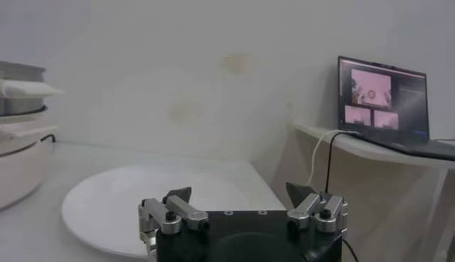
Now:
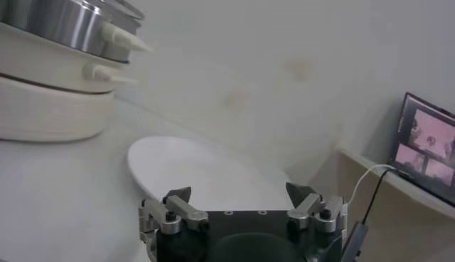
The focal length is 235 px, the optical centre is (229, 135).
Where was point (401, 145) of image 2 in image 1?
[346, 106]
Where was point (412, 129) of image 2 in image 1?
[353, 89]
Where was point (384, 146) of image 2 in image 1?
[335, 111]
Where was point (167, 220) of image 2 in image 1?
on the gripper
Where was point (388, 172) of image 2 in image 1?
[336, 136]
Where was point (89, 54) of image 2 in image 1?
out of view
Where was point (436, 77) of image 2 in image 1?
[359, 36]
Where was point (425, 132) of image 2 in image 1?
[364, 87]
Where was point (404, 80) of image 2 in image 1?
[333, 45]
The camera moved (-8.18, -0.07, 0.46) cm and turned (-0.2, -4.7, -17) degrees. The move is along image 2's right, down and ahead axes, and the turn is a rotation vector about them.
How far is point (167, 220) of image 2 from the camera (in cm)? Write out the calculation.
Match in image 1: it moves with the camera, so can't triangulate
Depth by eye ≈ 14.9 cm
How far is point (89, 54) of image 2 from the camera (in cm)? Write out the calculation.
Match in image 1: out of view, so can't triangulate
Depth by eye ≈ 32.3 cm
